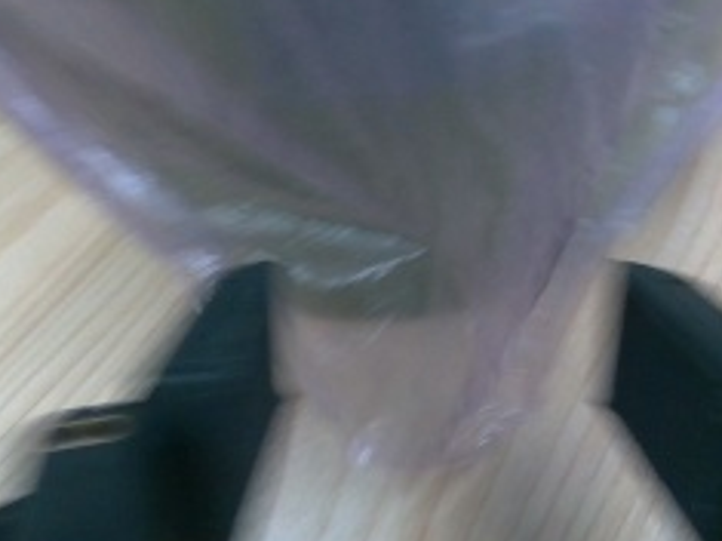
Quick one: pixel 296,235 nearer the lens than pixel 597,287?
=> No.
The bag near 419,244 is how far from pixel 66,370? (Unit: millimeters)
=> Around 93 millimetres.
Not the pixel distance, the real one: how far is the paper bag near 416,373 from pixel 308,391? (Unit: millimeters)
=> I'd need a view that shows the paper bag, and this one doesn't.
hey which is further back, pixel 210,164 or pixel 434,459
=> Pixel 210,164.
